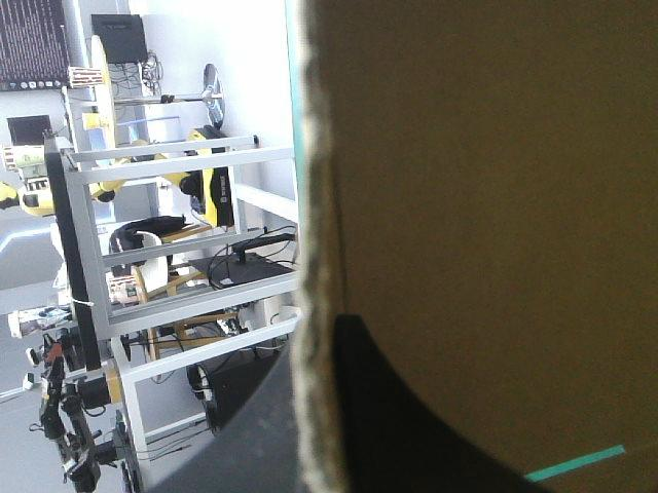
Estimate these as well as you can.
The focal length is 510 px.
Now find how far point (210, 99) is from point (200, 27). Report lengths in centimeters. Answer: 45.0 cm
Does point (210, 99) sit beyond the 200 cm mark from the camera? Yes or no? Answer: Yes
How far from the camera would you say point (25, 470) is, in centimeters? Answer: 303.6 cm
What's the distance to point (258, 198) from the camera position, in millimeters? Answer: 2700 mm
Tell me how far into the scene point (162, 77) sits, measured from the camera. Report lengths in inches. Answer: 166.7 in
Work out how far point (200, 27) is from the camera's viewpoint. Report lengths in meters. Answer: 3.246 m
